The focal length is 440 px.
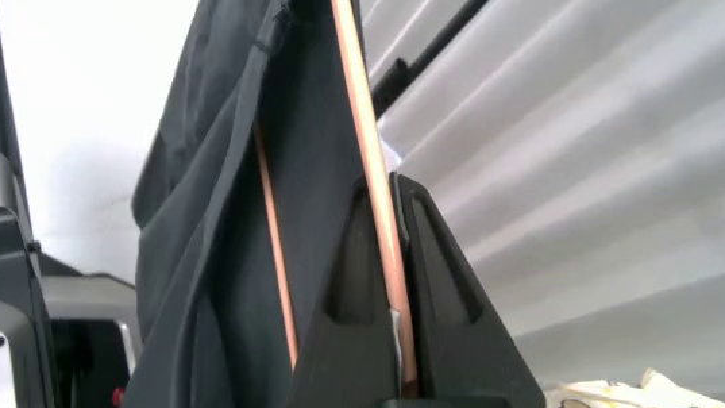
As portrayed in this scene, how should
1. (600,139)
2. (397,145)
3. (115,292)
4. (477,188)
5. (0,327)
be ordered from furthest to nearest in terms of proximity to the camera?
(397,145)
(477,188)
(600,139)
(115,292)
(0,327)

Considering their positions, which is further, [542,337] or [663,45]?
[542,337]

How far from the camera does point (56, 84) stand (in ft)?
3.79

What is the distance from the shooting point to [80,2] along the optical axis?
1299 mm

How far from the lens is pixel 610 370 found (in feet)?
3.43

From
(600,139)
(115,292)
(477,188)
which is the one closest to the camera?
(115,292)

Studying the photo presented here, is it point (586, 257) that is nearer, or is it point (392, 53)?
point (586, 257)

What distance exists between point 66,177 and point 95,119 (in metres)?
0.20

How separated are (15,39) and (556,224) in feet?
5.10

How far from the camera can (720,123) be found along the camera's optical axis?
2.797 ft

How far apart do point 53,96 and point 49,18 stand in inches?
11.04

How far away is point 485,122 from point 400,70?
0.69 m

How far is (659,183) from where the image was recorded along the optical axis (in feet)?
3.08

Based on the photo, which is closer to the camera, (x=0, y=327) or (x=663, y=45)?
(x=0, y=327)

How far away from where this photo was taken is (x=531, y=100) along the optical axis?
1201mm

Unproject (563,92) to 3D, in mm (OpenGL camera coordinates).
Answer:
(518, 287, -1125)

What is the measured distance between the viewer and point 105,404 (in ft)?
2.38

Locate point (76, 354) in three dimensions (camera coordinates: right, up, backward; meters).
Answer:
(-0.512, -0.270, -0.751)

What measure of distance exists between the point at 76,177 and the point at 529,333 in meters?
1.30

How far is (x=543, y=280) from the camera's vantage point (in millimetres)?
1181

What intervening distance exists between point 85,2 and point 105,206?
702 millimetres

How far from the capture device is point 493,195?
131.8cm

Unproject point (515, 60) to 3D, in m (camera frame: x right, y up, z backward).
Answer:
(0.420, 0.397, -1.200)
